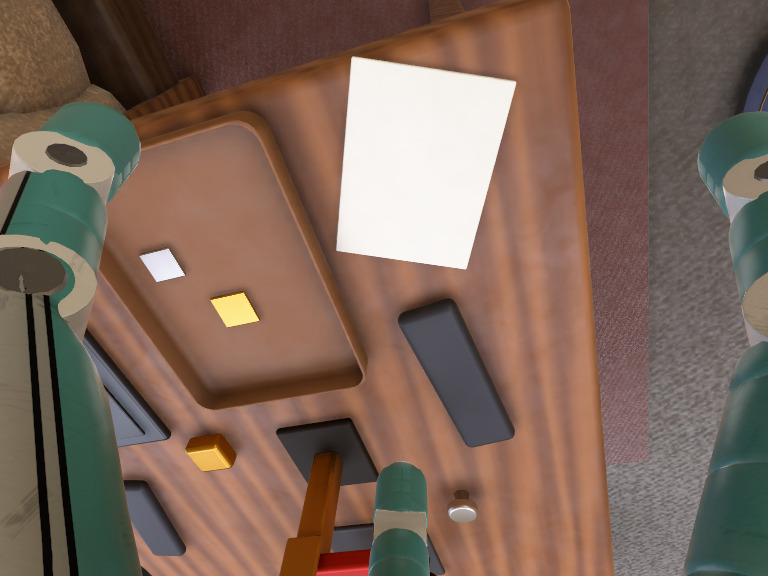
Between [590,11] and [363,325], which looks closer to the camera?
[363,325]

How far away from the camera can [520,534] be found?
64.5cm

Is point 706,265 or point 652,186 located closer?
point 652,186

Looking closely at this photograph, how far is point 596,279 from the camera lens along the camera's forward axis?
1.30m

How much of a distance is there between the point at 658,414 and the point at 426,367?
1436 millimetres

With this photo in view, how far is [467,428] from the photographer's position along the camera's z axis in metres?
0.51

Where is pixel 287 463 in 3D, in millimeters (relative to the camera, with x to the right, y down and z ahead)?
(-115, 209, 590)

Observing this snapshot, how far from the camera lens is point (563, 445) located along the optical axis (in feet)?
1.76

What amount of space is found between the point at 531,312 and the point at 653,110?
856 mm

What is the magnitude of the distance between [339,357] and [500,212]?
20.7 cm

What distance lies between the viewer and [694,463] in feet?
5.60

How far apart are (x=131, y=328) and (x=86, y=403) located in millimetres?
469

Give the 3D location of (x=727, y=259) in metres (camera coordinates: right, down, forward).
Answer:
(0.862, -0.072, 1.245)

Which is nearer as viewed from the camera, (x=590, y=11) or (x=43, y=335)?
(x=43, y=335)

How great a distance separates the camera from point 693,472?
173.6 centimetres

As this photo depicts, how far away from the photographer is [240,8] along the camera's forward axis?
0.99 metres

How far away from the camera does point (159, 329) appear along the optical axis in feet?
1.52

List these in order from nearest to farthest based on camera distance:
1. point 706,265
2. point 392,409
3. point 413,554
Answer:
point 413,554 < point 392,409 < point 706,265

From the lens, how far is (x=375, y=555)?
0.14m

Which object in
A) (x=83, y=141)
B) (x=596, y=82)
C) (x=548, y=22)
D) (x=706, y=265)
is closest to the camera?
(x=83, y=141)

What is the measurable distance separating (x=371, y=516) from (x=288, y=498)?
0.360 ft

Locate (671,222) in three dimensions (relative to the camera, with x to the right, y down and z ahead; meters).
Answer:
(0.694, -0.158, 1.198)

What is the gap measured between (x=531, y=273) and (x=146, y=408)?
0.42 m
